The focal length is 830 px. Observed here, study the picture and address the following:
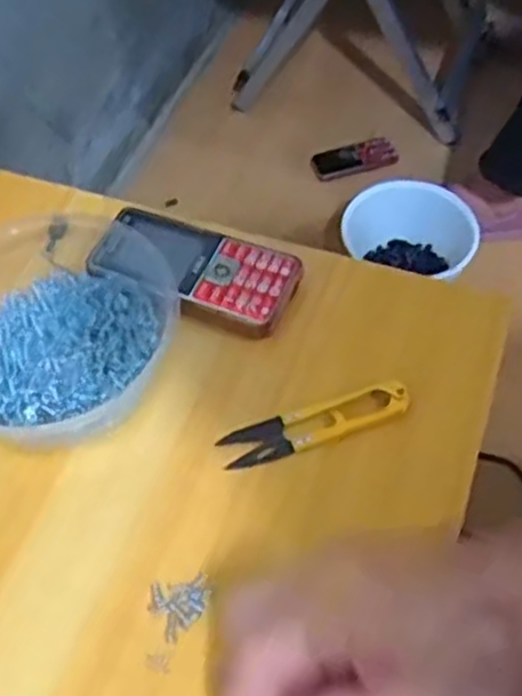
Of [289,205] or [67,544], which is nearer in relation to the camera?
[67,544]

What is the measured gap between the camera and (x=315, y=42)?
1.390m

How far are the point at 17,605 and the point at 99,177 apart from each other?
846 millimetres

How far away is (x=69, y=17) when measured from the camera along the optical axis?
1.059 meters

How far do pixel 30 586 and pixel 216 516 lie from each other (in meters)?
0.099

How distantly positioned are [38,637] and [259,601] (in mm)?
134

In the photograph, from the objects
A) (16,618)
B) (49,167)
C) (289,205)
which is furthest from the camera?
(289,205)

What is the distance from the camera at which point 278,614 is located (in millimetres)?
329

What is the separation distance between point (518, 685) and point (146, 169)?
1044mm

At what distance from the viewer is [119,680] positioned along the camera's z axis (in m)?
0.395

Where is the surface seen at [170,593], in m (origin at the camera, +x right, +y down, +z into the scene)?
(-0.044, 0.119, 0.413)

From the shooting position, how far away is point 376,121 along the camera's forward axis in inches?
53.65

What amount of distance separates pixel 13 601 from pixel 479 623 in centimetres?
22.8

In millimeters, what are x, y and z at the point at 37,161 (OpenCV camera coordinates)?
(-286, -238, 1032)

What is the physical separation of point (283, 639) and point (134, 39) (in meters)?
1.086

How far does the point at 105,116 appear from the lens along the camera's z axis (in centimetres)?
120.7

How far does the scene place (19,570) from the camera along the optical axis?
422mm

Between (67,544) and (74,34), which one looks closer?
(67,544)

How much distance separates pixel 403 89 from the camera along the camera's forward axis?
4.796ft

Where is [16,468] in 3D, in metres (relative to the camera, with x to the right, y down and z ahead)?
(-0.134, 0.065, 0.454)

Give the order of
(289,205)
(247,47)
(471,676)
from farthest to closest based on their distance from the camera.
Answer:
(247,47) → (289,205) → (471,676)

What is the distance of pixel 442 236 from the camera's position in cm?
114.6

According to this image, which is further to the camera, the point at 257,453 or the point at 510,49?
the point at 510,49
